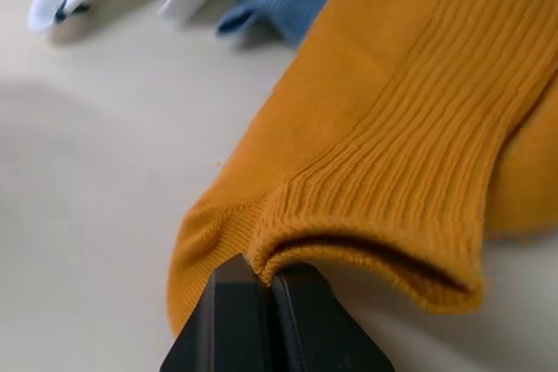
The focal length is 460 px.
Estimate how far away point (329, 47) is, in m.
0.13
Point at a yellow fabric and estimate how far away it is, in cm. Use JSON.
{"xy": [426, 61], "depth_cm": 12.2}
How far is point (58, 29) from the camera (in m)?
0.28
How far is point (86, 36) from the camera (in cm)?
25.8
